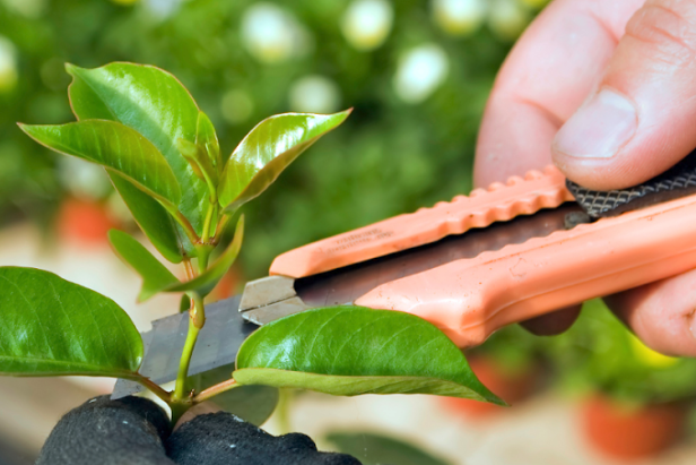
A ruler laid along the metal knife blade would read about 10.5 cm.
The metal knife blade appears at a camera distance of 24.4 cm.
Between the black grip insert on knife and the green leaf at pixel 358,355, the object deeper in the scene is the black grip insert on knife.
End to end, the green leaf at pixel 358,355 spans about 4.8 cm.
